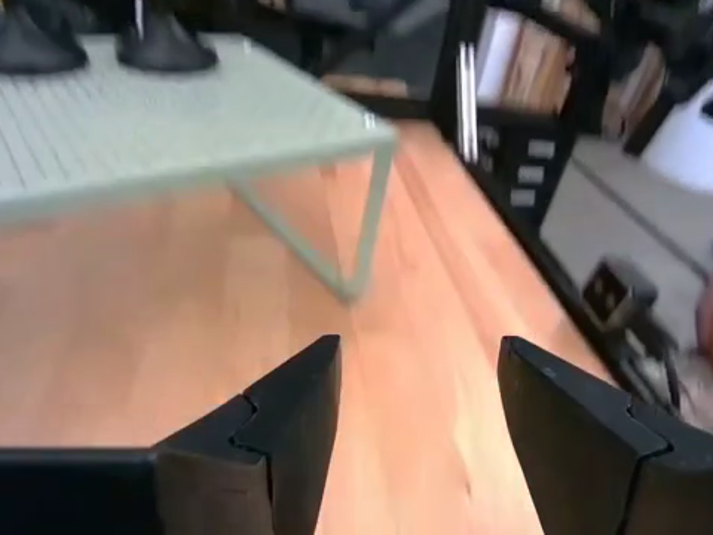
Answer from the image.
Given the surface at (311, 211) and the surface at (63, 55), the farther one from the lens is the surface at (311, 211).
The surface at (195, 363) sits 12.3 inches from the camera.
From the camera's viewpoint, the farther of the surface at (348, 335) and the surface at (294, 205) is the surface at (294, 205).
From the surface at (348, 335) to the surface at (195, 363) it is 4.2 inches.
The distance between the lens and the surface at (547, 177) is 31.7 inches.
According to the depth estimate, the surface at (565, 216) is 96.5 inches from the camera.
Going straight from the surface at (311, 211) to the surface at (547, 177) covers 19.7 inches.
